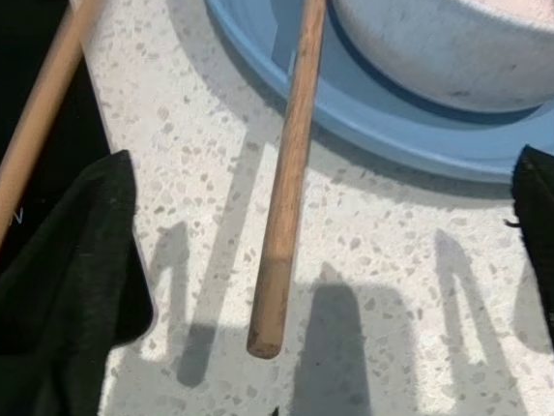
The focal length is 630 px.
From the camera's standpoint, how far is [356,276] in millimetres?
197

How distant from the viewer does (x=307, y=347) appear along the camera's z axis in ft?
0.600

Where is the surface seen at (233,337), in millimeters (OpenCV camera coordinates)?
(-13, 37, 180)

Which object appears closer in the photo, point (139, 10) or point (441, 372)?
point (441, 372)

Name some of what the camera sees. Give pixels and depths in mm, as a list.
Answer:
- light-blue plate (265, 22): 232 mm
- countertop (421, 305): 196 mm

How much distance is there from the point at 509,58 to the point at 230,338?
0.117m

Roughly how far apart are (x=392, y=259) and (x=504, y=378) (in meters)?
0.048

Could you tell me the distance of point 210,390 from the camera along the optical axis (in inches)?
6.74

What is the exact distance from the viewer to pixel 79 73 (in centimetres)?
21.1

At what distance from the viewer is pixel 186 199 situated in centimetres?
20.0

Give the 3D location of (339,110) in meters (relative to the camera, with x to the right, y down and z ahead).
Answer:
(0.019, -0.031, 0.198)

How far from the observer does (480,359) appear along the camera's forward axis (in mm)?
190

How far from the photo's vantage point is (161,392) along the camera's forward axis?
0.552 feet

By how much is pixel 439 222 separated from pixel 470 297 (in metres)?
0.027

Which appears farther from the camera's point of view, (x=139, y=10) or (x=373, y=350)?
(x=139, y=10)

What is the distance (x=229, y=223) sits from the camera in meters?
0.199

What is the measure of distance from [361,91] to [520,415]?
0.390 feet
